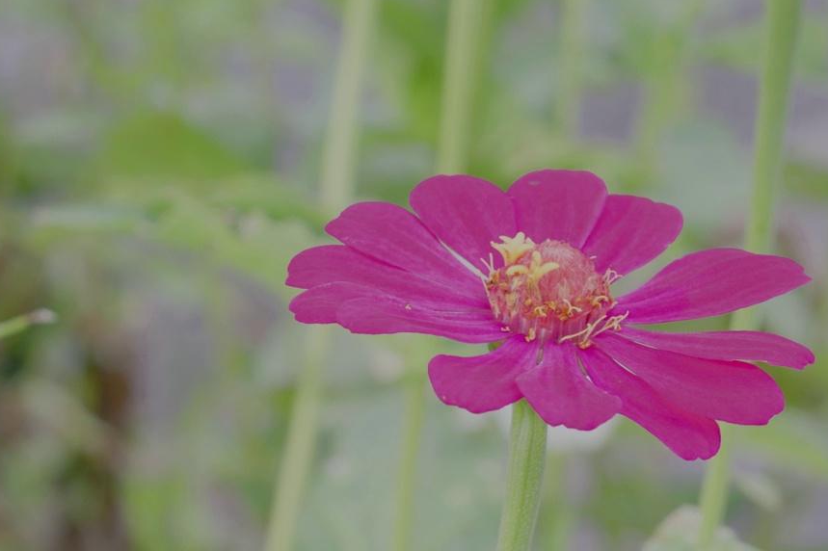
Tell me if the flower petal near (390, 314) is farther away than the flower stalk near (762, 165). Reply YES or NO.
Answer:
NO.
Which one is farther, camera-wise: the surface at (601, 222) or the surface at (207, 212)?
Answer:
surface at (207, 212)
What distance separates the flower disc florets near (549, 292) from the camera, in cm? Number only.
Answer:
20.1
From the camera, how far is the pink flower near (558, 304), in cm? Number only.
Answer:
20.2
